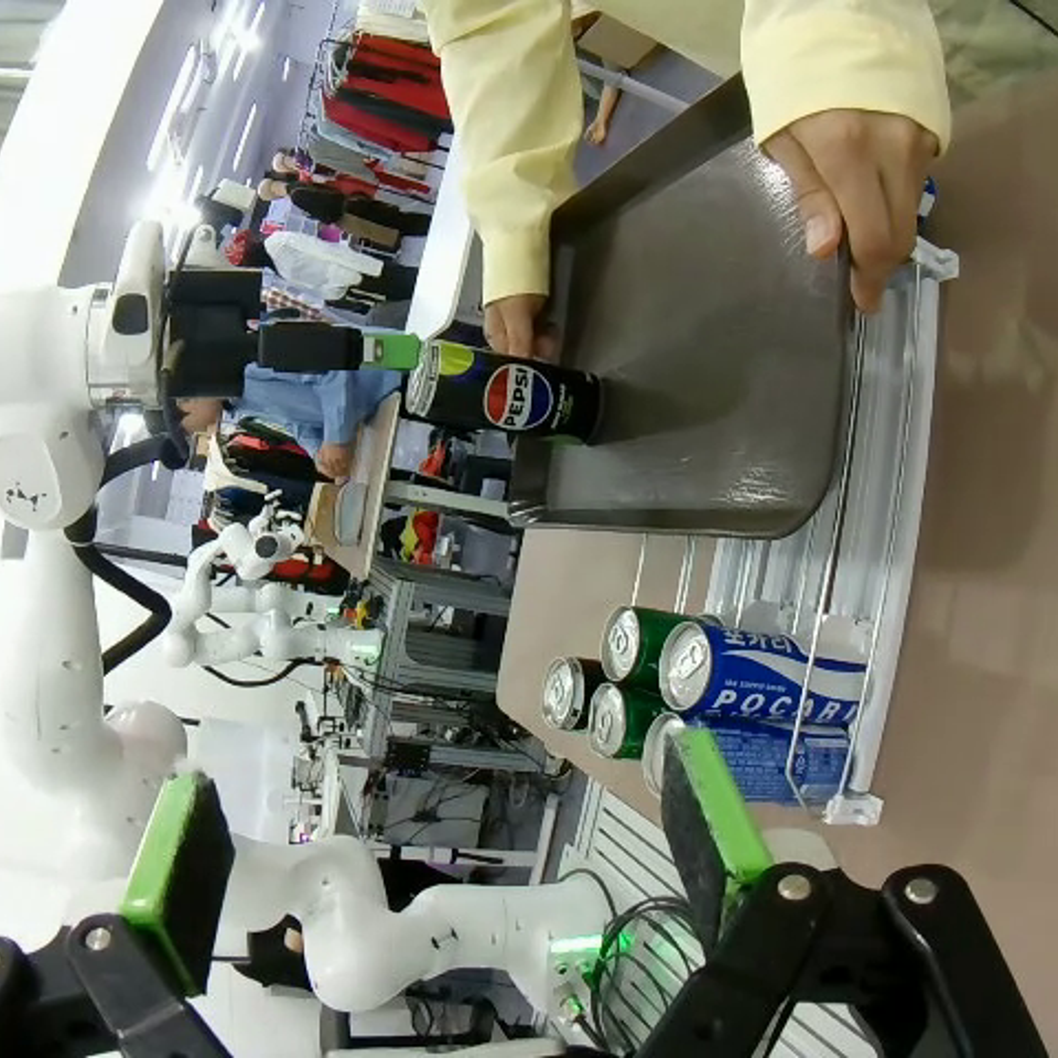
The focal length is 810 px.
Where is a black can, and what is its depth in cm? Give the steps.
Position in the image: (461, 386)
Opposite edges: (497, 428), (513, 357)
Span in the image = sqrt((513 - 497)^2 + (428 - 357)^2) = 73 px
Physical span ≈ 5.2 cm
Depth = focal length * physical span / span in the image = 810 * 5.2 / 73 = 57.7 cm
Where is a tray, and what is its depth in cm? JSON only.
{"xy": [691, 298], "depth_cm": 49.9}
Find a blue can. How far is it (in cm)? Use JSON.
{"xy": [721, 673], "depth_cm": 43.3}
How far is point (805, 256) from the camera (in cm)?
39.6
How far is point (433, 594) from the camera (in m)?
2.696
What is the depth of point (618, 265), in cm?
59.7
